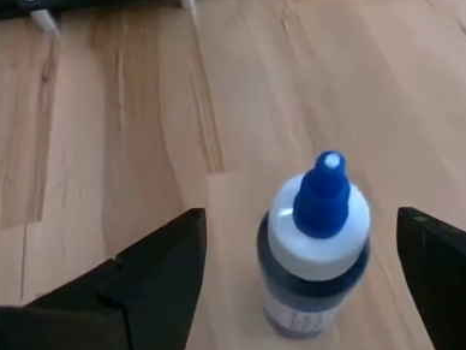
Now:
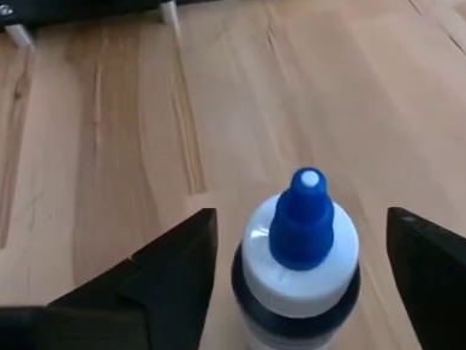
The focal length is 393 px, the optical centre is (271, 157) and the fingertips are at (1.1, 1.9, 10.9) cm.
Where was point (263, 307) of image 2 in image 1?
[284, 269]
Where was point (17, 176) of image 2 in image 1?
[48, 155]
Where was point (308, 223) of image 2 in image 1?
[328, 198]
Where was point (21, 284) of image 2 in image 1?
[57, 253]
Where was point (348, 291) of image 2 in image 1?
[359, 259]
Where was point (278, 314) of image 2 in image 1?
[296, 276]
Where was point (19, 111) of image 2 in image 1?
[47, 94]
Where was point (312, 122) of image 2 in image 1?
[325, 105]
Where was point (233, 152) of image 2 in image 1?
[250, 134]
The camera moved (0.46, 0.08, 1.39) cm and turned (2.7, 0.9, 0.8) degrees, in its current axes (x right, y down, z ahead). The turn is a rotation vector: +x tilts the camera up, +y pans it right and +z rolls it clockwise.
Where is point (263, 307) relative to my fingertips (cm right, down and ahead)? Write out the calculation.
In image 1: (284, 269)
Lens distortion: small
With the camera's turn undone = (284, 269) rotated by (-2.7, -0.9, -0.8) degrees = (280, 289)
Parallax in y = 289 − 307 = -18 px
Pixels from centre = 289 − 157 = 132 px
Depth = (focal length × move down − pixels from centre × move ahead) / parallax = (393 × 0.08 − 132 × 1.39) / (-18) = (31.44 − 183.48) / (-18) = -152.04 / (-18) = 8.4 cm
Right of the camera = (x − centre x) × depth / focal length = (263 − 271) × 8.4 / 393 = -0.2 cm
Down from the camera = (y − centre y) × depth / focal length = (307 − 157) × 8.4 / 393 = 3.2 cm
Offset = (right, down, depth) − fingertips = (-0.2, 3.2, 8.4) − (1.1, 1.9, 10.9) = (-1.3, 1.3, -2.5) cm
Between the fingers? maybe
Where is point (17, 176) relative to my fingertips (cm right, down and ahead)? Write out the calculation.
In image 1: (48, 155)
Lens distortion: small
With the camera's turn undone = (48, 155) rotated by (-2.7, -0.9, -0.8) degrees = (40, 177)
Parallax in x = 40 − 17 = 23 px
Pixels from centre = 40 − 271 = -231 px
Depth = (focal length × move right − pixels from centre × move ahead) / parallax = (393 × 0.46 − (-231) × 1.39) / 23 = (180.78 − (-321.09)) / 23 = 501.87 / 23 = 21.8 cm
Right of the camera ≈ -14.3 cm
Down from the camera ≈ 1.0 cm
Offset = (right, down, depth) − fingertips = (-14.3, 1.0, 21.8) − (1.1, 1.9, 10.9) = (-15.4, -0.9, 10.9) cm
Between the fingers? no
